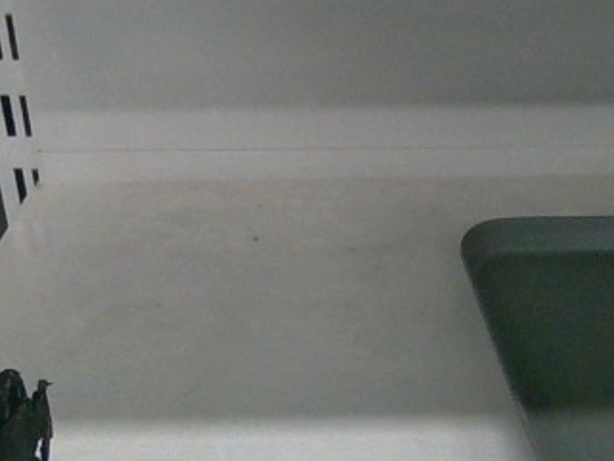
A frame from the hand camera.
does the camera sit more than 0.71 metres from the point at x=266, y=345
Answer yes or no. Answer: No
dist the point at x=496, y=287 to the point at x=611, y=159 (m)? Answer: roughly 0.164 metres
Need the farther of the point at x=433, y=266 and the point at x=534, y=364 from the camera. Answer: That would be the point at x=433, y=266.
how far apart the point at x=433, y=266 and the point at x=534, y=364
Give it in m. Answer: ~0.085 metres
How far is the point at x=561, y=366 located from the point at x=266, y=345 (m)? Answer: Somewhere around 0.126 metres.
